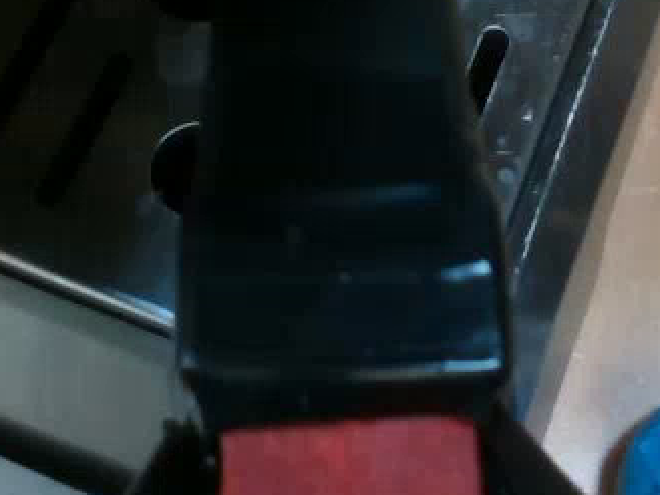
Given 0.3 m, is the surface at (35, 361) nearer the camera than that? Yes
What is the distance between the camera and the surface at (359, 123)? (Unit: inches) 4.0 in
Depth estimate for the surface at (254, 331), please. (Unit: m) 0.091 m
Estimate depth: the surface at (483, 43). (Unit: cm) 23.5 cm
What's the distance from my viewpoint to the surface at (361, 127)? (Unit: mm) 101 mm
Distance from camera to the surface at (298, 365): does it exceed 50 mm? Yes
